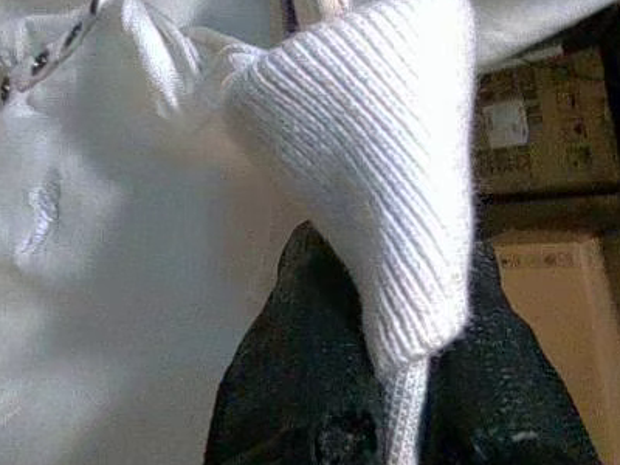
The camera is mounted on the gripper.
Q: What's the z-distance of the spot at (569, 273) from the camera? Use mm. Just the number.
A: 1042
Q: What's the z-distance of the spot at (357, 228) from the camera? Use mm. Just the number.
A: 62
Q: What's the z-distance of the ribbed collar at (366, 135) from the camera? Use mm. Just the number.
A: 59
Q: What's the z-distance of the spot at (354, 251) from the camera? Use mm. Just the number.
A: 63
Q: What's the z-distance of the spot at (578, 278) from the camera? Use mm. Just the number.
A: 1031
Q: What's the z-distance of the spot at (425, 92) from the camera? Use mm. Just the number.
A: 60
